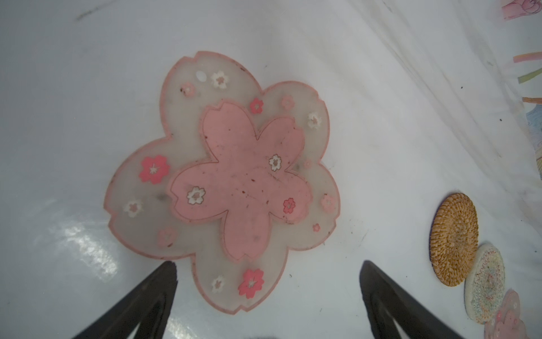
Estimate the pink flower coaster at <224, 194>'s real width, not how big it looks in the image. 14.4 cm.
Identify whichever of the beige woven coaster at <454, 230> and the pink flower coaster at <224, 194> lies farther from the camera. The beige woven coaster.
